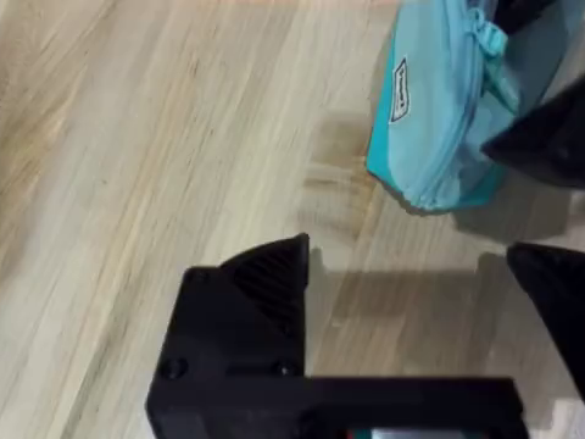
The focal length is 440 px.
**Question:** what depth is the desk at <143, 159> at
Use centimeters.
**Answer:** 31.3

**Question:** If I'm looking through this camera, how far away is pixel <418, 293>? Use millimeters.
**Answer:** 259

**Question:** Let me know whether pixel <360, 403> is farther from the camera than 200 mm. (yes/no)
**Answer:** no

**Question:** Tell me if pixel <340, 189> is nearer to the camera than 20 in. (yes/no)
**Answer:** yes

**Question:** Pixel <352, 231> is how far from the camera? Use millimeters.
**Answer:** 274

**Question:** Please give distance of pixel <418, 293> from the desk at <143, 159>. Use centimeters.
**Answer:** 20.4

